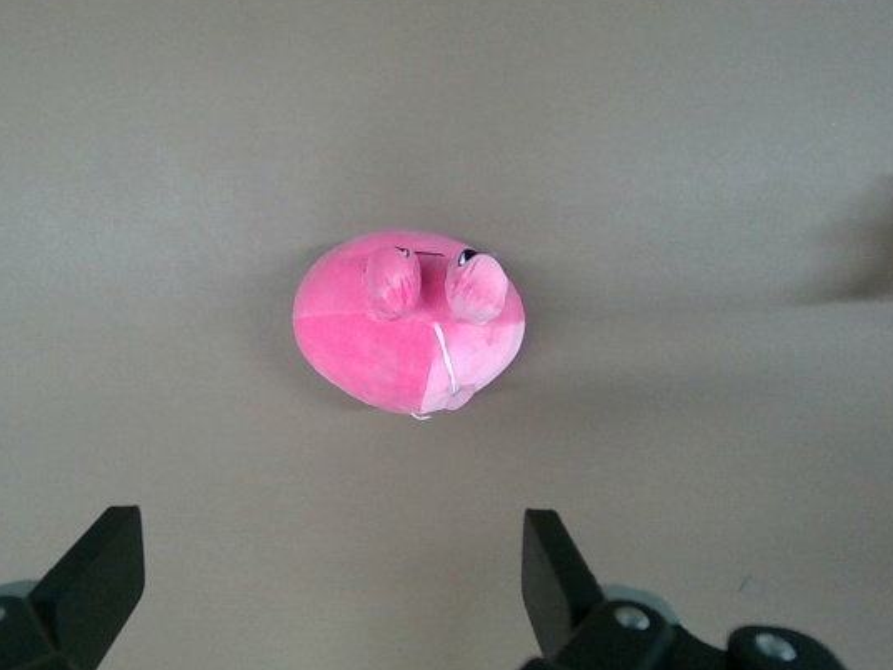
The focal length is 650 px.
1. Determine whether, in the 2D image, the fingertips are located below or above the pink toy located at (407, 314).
below
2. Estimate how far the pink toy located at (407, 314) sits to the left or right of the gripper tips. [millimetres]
33 millimetres to the right
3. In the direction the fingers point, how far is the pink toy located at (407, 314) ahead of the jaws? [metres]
approx. 0.290 metres
